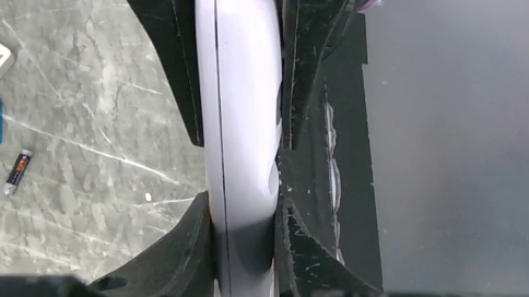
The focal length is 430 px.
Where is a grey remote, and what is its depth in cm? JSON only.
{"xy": [243, 110], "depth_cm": 9.8}
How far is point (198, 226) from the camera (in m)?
0.112
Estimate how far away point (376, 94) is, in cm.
52.3
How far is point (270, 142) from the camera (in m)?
0.109
